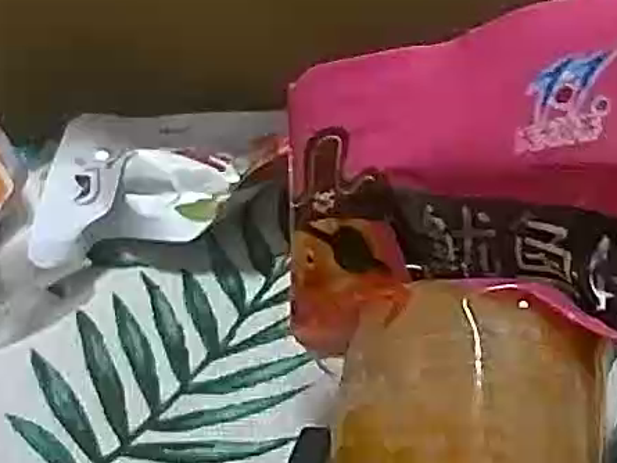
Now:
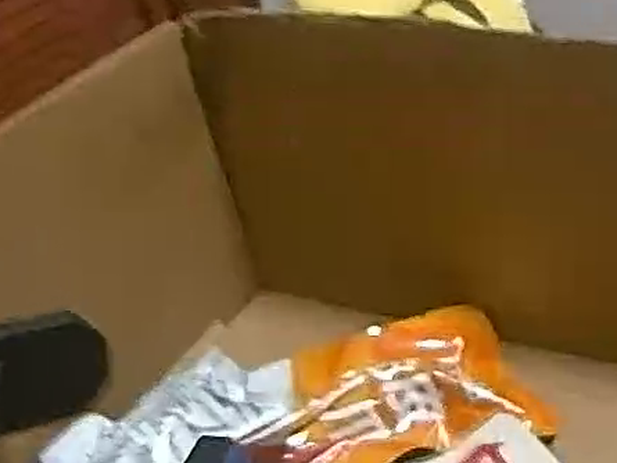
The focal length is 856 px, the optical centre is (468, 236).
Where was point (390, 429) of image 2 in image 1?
out of view
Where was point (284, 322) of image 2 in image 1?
out of view
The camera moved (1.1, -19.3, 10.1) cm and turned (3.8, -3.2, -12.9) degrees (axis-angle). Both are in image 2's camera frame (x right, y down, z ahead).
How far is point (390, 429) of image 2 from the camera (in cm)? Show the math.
Same point in image 1: out of view, so can't triangulate
Estimated depth ≈ 27.7 cm
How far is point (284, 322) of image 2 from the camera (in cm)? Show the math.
Same point in image 1: out of view, so can't triangulate
Estimated depth ≈ 34.6 cm
